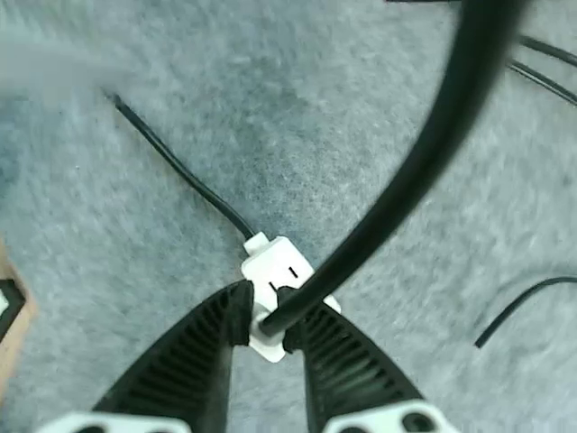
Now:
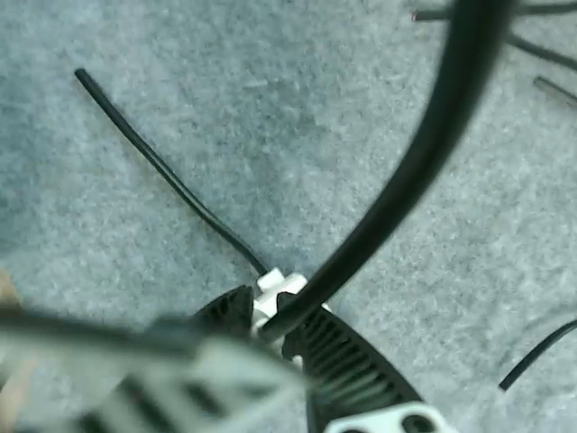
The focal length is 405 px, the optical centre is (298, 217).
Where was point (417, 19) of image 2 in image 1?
[387, 2]
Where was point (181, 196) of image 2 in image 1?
[171, 165]
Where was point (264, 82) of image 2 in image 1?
[247, 59]
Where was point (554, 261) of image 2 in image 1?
[524, 226]
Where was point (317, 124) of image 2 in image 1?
[298, 97]
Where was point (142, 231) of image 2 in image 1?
[133, 199]
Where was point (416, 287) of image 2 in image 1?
[395, 251]
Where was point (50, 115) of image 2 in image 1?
[45, 89]
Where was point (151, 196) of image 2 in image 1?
[142, 166]
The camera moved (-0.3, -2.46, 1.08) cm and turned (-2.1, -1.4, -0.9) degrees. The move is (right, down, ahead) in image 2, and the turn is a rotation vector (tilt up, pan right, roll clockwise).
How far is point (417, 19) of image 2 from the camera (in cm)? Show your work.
Match in image 1: (387, 2)
Lens distortion: small
With the camera's turn undone = (387, 2) rotated by (2.1, 1.4, 0.9) degrees = (403, -17)
Shift in y = -17 - 19 = -36 px
Pixels from centre = -17 - 217 = -234 px
Depth = (focal length × move down - pixels from centre × move ahead) / shift = (405 × (-2.46) - (-234) × 1.08) / (-36) = (-996.3 - (-252.72)) / (-36) = -743.58 / (-36) = 20.7 cm
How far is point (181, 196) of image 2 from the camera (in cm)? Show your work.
Match in image 1: (171, 165)
Lens distortion: small
With the camera's turn undone = (171, 165) rotated by (2.1, 1.4, 0.9) degrees = (182, 148)
Shift in y = 148 - 196 = -48 px
Pixels from centre = 148 - 217 = -69 px
Depth = (focal length × move down - pixels from centre × move ahead) / shift = (405 × (-2.46) - (-69) × 1.08) / (-48) = (-996.3 - (-74.52)) / (-48) = -921.78 / (-48) = 19.2 cm
